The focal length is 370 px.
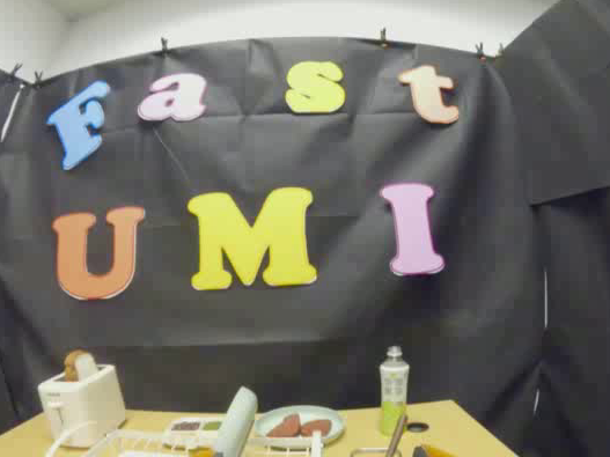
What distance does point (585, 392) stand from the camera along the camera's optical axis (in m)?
0.699

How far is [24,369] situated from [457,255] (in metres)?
1.407

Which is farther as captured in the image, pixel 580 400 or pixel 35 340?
pixel 35 340

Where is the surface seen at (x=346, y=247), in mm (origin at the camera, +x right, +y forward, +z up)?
(113, 1012, -56)

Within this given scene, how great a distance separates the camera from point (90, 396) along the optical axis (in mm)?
592

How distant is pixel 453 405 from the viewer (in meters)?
0.687

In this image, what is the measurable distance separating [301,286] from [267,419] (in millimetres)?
414

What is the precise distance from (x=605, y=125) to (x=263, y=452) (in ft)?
3.781

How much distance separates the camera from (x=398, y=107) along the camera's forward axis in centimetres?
111.6

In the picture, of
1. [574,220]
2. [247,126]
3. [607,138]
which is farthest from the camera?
[247,126]

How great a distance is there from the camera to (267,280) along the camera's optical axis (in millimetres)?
987

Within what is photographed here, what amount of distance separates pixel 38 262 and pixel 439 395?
129.7 cm

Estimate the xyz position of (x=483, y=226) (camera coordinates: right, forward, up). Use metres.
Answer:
(0.528, 1.032, 0.030)

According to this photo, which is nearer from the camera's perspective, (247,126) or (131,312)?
(131,312)

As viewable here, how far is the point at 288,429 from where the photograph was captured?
2.050 feet

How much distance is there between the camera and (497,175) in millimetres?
1059

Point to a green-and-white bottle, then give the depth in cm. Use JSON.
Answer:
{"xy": [394, 391], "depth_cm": 65.5}

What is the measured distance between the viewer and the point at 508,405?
89.4cm
